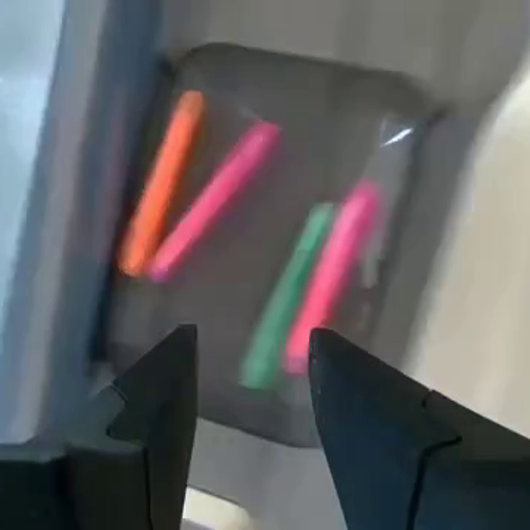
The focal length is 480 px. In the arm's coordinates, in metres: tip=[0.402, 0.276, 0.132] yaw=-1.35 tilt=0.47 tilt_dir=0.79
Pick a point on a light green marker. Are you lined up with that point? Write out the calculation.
Light green marker: at (265, 352)
Going straight down, the gripper lands at: (304, 322)
Error right in the picture ≈ -0.019 m
Error up in the picture ≈ -0.014 m
Picture right, in the arm's axes = (cos(yaw), sin(yaw)) = (cos(-1.35), sin(-1.35)) = (0.219, -0.976)
Picture up, in the arm's axes = (-sin(yaw), cos(yaw)) = (0.976, 0.219)
Move = error right × picture right + error up × picture up = -0.019 × (0.219, -0.976) + (-0.014) × (0.976, 0.219) = (-0.018, 0.015) m
Target = tip + move = (0.402, 0.276) + (-0.018, 0.015) = (0.384, 0.291) m
Distance to move = √((-0.018)² + 0.015²) = 0.023 m
Lined up (within 0.02 m)? 0.023 ≥ 0.02, so no
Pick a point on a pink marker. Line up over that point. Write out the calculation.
Pink marker: at (249, 153)
Going straight down, the gripper lands at: (304, 322)
Error right in the picture ≈ -0.023 m
Error up in the picture ≈ 0.075 m
Picture right, in the arm's axes = (cos(yaw), sin(yaw)) = (cos(-1.35), sin(-1.35)) = (0.219, -0.976)
Picture up, in the arm's axes = (-sin(yaw), cos(yaw)) = (0.976, 0.219)
Move = error right × picture right + error up × picture up = -0.023 × (0.219, -0.976) + 0.075 × (0.976, 0.219) = (0.068, 0.039) m
Target = tip + move = (0.402, 0.276) + (0.068, 0.039) = (0.470, 0.315) m
Distance to move = √(0.068² + 0.039²) = 0.078 m
Already lined up (within 0.02 m)? 0.078 ≥ 0.02, so no
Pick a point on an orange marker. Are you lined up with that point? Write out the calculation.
Orange marker: at (145, 233)
Going straight down, the gripper lands at: (304, 322)
Error right in the picture ≈ -0.070 m
Error up in the picture ≈ 0.040 m
Picture right, in the arm's axes = (cos(yaw), sin(yaw)) = (cos(-1.35), sin(-1.35)) = (0.219, -0.976)
Picture up, in the arm's axes = (-sin(yaw), cos(yaw)) = (0.976, 0.219)
Move = error right × picture right + error up × picture up = -0.070 × (0.219, -0.976) + 0.040 × (0.976, 0.219) = (0.024, 0.077) m
Target = tip + move = (0.402, 0.276) + (0.024, 0.077) = (0.426, 0.353) m
Distance to move = √(0.024² + 0.077²) = 0.081 m
Lined up (within 0.02 m)? 0.081 ≥ 0.02, so no
